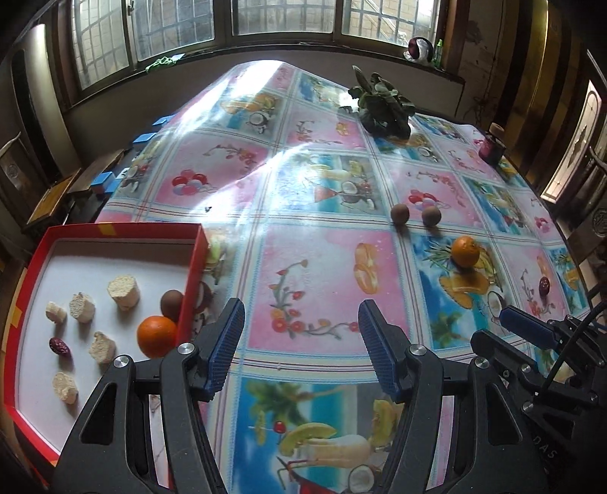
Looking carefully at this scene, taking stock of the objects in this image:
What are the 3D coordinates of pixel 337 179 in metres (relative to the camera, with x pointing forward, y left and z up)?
(0.283, -0.047, 0.087)

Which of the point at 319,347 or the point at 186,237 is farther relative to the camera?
the point at 186,237

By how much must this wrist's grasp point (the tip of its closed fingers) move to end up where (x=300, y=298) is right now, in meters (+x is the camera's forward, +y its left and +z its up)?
(0.056, 0.000, -0.006)

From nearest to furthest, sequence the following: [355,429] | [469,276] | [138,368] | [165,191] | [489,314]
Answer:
[138,368] < [355,429] < [489,314] < [469,276] < [165,191]

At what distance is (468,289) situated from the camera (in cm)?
19.2

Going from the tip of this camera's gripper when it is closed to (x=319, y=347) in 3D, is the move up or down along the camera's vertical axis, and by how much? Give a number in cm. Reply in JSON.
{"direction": "down", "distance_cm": 3.9}

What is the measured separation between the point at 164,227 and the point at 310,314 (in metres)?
0.153

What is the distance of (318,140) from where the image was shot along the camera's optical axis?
13.69 inches

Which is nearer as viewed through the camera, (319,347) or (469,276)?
(319,347)

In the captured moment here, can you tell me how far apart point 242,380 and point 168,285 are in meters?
0.103

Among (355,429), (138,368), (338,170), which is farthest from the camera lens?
(338,170)

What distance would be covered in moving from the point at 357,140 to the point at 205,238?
29.6 centimetres

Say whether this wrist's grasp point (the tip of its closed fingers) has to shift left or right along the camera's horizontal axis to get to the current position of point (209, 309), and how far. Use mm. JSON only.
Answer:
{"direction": "left", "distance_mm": 75}

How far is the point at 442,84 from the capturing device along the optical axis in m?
0.921

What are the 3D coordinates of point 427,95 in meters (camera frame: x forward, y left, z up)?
(1.002, -0.737, 0.886)

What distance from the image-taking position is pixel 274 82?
38.2 cm

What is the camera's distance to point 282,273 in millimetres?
201

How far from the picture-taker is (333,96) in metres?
0.434

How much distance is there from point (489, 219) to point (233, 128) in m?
0.404

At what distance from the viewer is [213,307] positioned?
7.07 inches

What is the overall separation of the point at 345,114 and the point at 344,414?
48.7cm

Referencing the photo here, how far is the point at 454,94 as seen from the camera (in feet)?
3.137

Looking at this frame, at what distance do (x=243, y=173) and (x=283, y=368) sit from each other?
0.780 ft

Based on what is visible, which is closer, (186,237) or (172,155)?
(186,237)

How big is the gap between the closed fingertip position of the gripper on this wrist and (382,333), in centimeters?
5.5

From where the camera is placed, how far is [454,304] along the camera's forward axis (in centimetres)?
18.3

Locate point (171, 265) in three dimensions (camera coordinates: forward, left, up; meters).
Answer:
(0.194, 0.120, -0.015)
